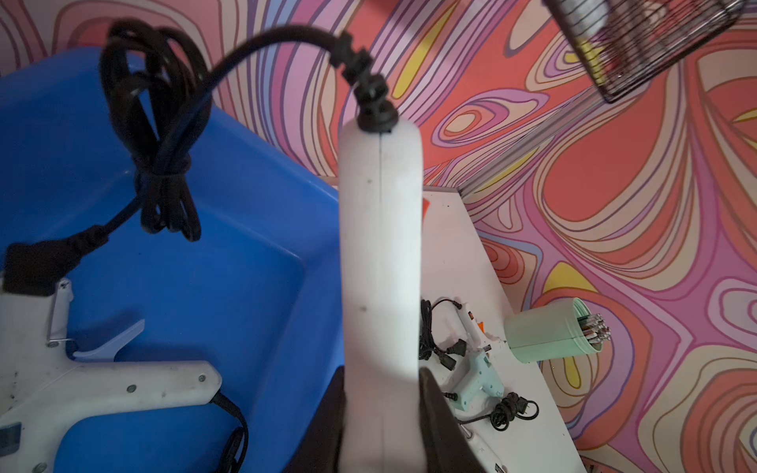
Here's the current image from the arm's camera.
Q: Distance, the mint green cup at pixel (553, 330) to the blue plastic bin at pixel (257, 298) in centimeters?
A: 57.7
